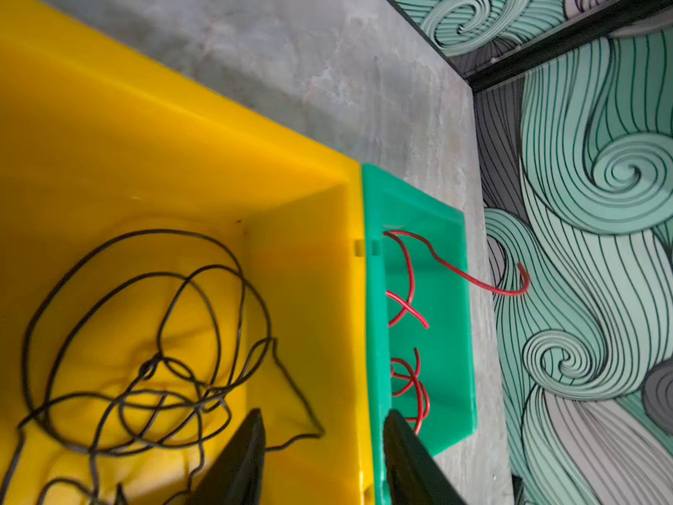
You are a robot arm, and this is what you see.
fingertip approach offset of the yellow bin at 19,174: 3.7 centimeters
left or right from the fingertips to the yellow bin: left
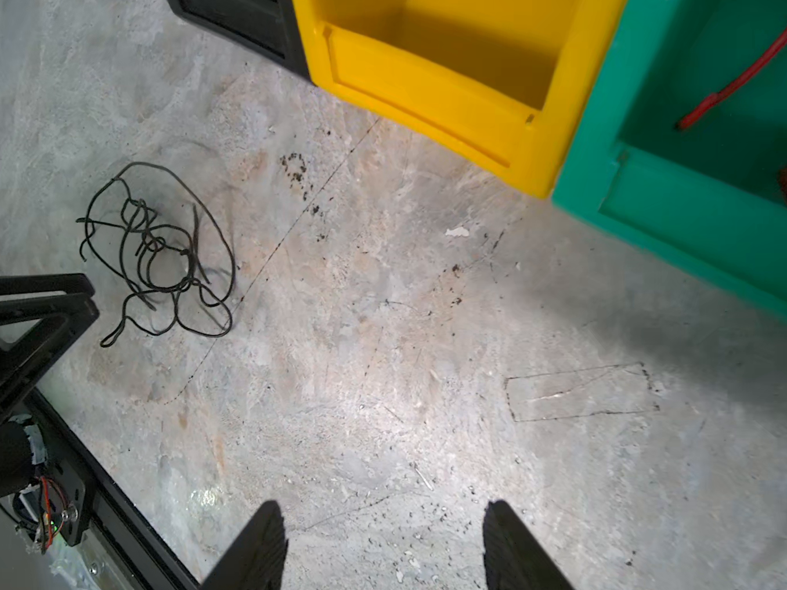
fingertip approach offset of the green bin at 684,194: 4.7 centimeters
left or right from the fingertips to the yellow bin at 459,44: right
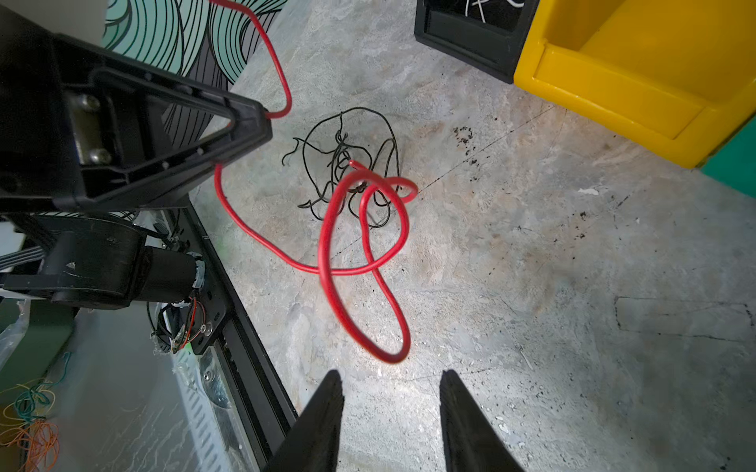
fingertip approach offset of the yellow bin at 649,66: 14.9 centimeters
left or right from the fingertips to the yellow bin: right
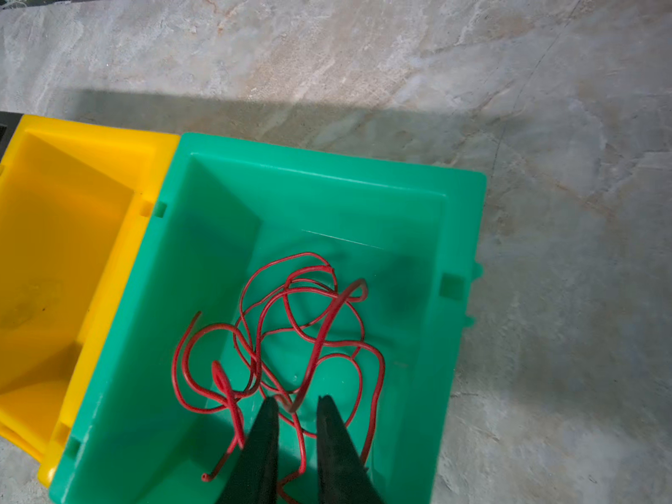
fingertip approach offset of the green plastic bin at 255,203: 8.7 centimeters
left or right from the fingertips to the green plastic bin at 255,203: left
